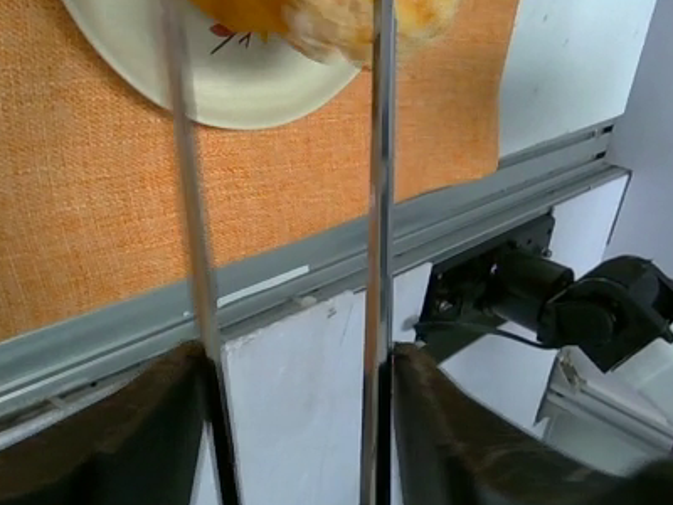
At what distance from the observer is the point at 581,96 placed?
23.84 inches

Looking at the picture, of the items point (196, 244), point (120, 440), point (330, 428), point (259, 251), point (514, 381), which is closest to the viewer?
point (120, 440)

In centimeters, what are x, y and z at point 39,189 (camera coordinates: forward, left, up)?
(24.3, 11.0, 2.3)

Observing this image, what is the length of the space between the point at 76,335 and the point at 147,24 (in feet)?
0.441

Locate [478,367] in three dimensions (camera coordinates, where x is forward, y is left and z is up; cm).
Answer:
(66.5, -14.3, -11.7)

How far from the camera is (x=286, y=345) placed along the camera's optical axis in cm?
40.5

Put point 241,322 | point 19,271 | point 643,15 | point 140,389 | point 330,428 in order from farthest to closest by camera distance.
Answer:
point 643,15, point 330,428, point 241,322, point 19,271, point 140,389

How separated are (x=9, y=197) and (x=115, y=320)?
82mm

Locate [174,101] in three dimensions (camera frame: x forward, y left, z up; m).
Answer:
(0.266, 0.065, 0.060)

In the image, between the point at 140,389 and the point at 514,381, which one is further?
the point at 514,381

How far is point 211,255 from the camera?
313 millimetres

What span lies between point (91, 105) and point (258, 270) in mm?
139

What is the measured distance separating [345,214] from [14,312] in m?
0.188

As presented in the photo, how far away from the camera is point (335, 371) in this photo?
46.0 cm

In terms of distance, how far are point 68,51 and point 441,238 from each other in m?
0.332

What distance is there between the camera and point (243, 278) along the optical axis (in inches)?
13.89

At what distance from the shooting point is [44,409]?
27.8cm

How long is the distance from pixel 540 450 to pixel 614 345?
453 mm

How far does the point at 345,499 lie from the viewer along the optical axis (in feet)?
1.807

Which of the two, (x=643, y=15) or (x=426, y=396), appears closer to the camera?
(x=426, y=396)

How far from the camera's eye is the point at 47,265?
0.253 metres

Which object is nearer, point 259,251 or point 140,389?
point 140,389

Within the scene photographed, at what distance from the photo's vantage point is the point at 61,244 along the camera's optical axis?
255 millimetres
